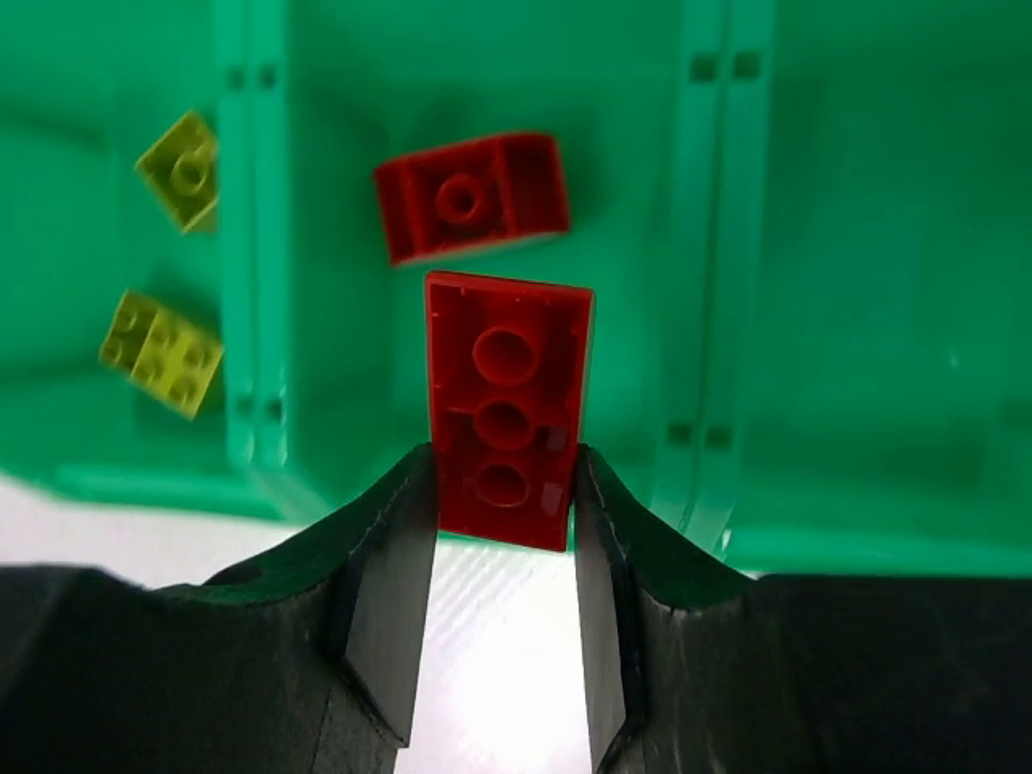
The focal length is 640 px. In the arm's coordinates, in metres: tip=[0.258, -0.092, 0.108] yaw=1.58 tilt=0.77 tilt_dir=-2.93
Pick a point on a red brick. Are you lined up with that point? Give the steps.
Red brick: pixel (508, 379)
Spot straight below the gripper: (506, 462)
Gap right in the picture ≈ 0.006 m
Gap up in the picture ≈ 0.022 m
Picture right, in the arm's axes = (cos(yaw), sin(yaw)) = (cos(1.58), sin(1.58)) = (-0.009, 1.000)
Picture up, in the arm's axes = (-sin(yaw), cos(yaw)) = (-1.000, -0.009)
Move = gap right · picture right + gap up · picture up = 0.006 · (-0.009, 1.000) + 0.022 · (-1.000, -0.009) = (-0.022, 0.006) m
Goal = tip + move = (0.258, -0.092) + (-0.022, 0.006) = (0.236, -0.086) m
Length of the move = √((-0.022)² + 0.006²) = 0.023 m
Lined up (within 0.02 m)? 0.023 ≥ 0.02, so no
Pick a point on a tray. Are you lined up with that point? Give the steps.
Tray: pixel (871, 242)
Spot straight below the gripper: (506, 462)
Gap right in the picture ≈ 0.107 m
Gap up in the picture ≈ 0.059 m
Picture right, in the arm's axes = (cos(yaw), sin(yaw)) = (cos(1.58), sin(1.58)) = (-0.009, 1.000)
Picture up, in the arm's axes = (-sin(yaw), cos(yaw)) = (-1.000, -0.009)
Move = gap right · picture right + gap up · picture up = 0.107 · (-0.009, 1.000) + 0.059 · (-1.000, -0.009) = (-0.060, 0.106) m
Goal = tip + move = (0.258, -0.092) + (-0.060, 0.106) = (0.198, 0.014) m
Length of the move = √((-0.060)² + 0.106²) = 0.122 m
Lined up (within 0.02 m)? 0.122 ≥ 0.02, so no
